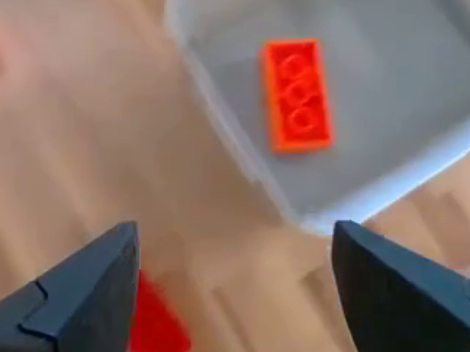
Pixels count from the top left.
- If the red-orange block at (295, 77) tows the red block at (160, 341) behind it, which way is the pair heading in the image, right or left?
- Right
- In a NumPy image array indexed as img[row, col] with row 0 at the top, is the row index of the red-orange block at (295, 77) larger than that of the red block at (160, 341)?
- No
- From the camera's view, which side of the red block at (160, 341) faces away from the red-orange block at (295, 77), left or right, so a sideways reach there won't hit the red-orange block at (295, 77)?
- Left
